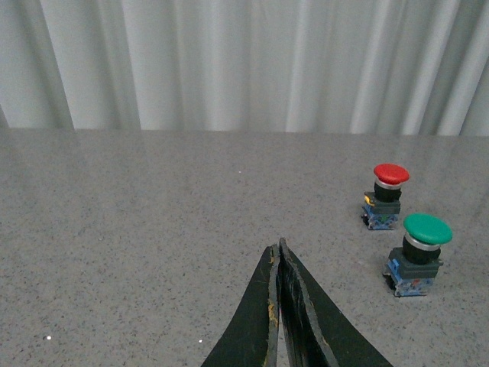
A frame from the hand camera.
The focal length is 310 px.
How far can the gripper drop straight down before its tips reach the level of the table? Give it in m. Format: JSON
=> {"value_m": 0.167}
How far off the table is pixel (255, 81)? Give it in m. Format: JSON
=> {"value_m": 0.109}
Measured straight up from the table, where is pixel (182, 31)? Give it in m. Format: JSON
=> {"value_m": 0.200}
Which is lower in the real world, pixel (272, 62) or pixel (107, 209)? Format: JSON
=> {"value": "pixel (107, 209)"}
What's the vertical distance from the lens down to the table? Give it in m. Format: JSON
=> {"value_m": 0.234}
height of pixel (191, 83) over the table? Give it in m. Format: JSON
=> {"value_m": 0.103}
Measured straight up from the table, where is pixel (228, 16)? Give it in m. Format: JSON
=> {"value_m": 0.227}
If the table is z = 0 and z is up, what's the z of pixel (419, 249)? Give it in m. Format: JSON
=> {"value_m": 0.058}
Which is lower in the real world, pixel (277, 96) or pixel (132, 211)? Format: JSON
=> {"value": "pixel (132, 211)"}
